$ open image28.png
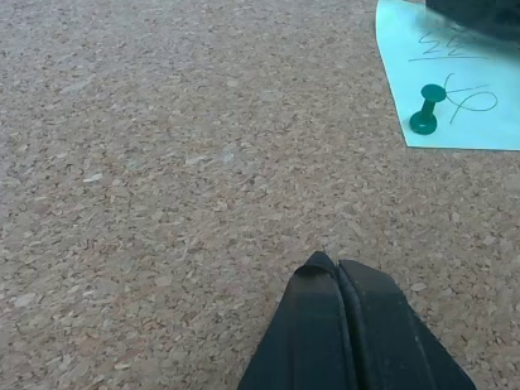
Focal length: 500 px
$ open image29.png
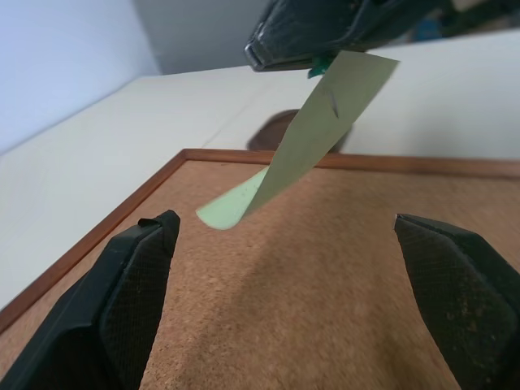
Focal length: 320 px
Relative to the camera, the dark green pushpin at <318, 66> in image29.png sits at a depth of 8.2 cm.
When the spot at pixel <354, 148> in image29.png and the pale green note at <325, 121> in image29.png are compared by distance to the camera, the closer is the pale green note at <325, 121> in image29.png.
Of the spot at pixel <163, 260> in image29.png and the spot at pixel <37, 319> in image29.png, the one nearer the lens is the spot at pixel <163, 260> in image29.png.
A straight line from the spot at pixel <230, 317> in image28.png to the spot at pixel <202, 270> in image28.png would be 1.3 cm long.
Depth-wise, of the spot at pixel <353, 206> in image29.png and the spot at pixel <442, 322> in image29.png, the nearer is the spot at pixel <442, 322> in image29.png.
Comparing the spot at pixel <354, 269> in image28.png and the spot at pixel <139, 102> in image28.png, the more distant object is the spot at pixel <139, 102> in image28.png.
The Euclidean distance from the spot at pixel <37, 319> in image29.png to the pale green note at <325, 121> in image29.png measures 20.0 cm.
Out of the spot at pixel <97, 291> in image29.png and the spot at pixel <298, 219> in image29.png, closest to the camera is the spot at pixel <97, 291> in image29.png.
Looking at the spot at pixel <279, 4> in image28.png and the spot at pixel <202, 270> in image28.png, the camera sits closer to the spot at pixel <202, 270> in image28.png.
